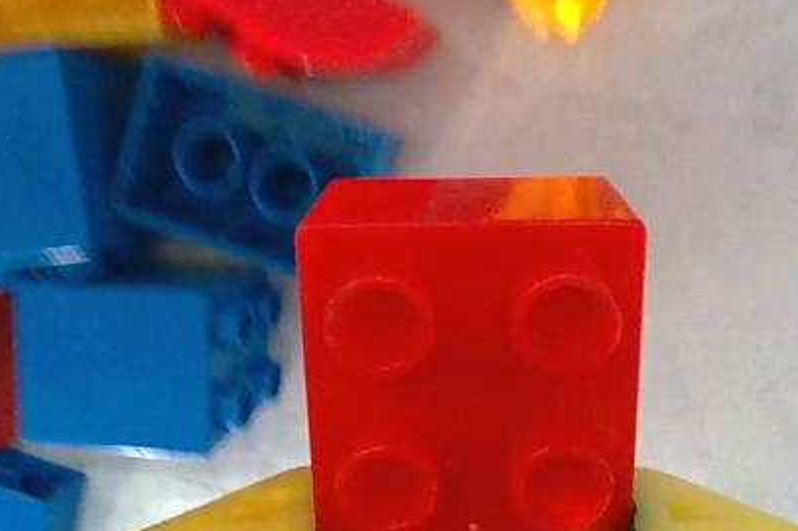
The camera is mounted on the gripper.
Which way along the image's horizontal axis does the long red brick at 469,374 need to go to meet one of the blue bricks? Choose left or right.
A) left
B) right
A
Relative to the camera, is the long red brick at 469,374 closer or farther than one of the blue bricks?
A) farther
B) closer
B
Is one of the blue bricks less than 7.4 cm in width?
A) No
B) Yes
B
